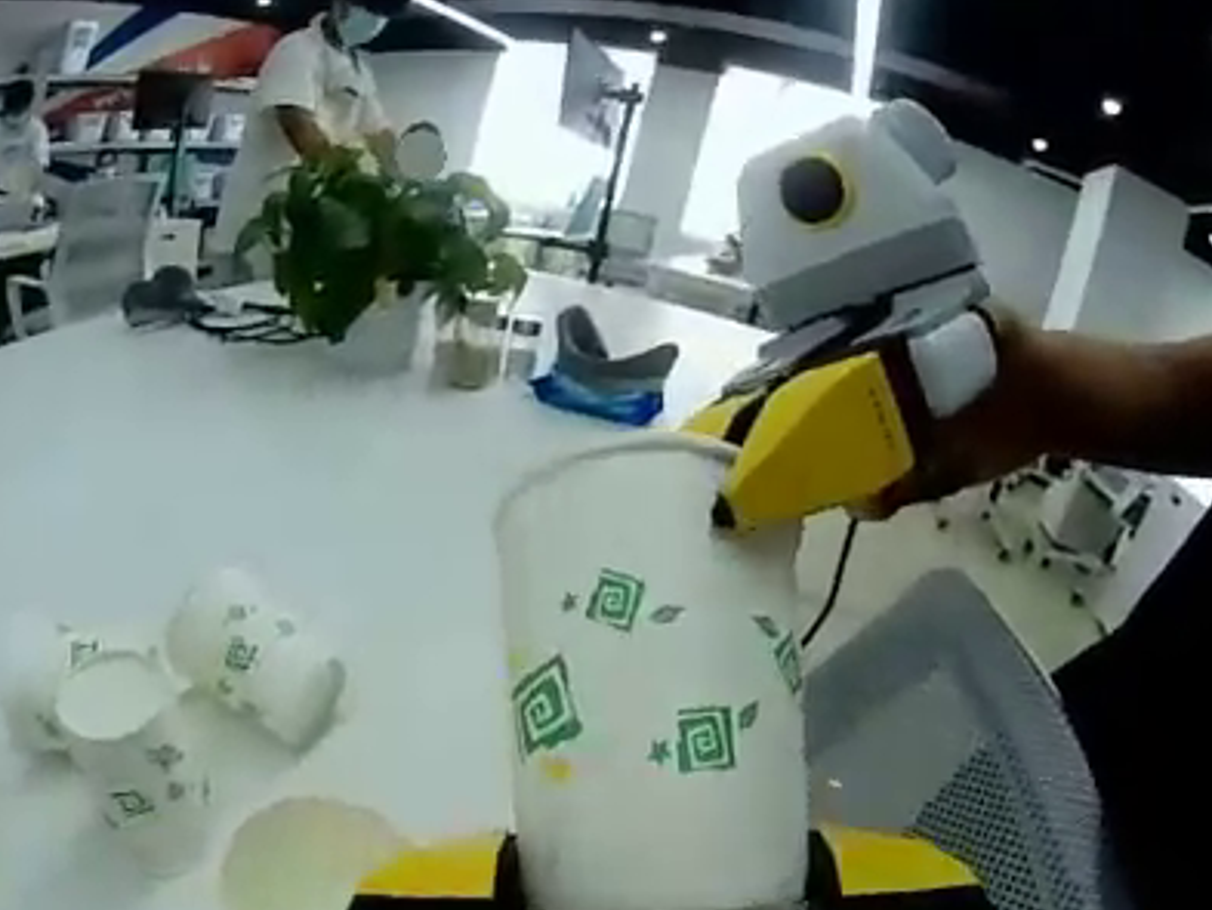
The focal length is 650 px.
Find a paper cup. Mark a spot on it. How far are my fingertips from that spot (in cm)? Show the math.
Where the fingertips would meet: pixel (645, 778), depth ≈ 12.4 cm
Paper cup: pixel (655, 661), depth ≈ 10.2 cm
Ahead = object depth − fingertip depth = 10.2 − 12.4 = -2.2 cm
Right of the fingertips ≈ 0.2 cm
Down from the fingertips ≈ -2.9 cm
Total distance = √(ahead² + right² + down²) = √((-2.2)² + 0.2² + (-2.9)²) = 3.6 cm
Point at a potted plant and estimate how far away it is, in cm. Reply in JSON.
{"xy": [368, 245], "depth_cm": 66.5}
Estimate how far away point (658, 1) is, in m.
3.953
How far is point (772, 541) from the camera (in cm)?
12.2
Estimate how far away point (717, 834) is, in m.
0.091
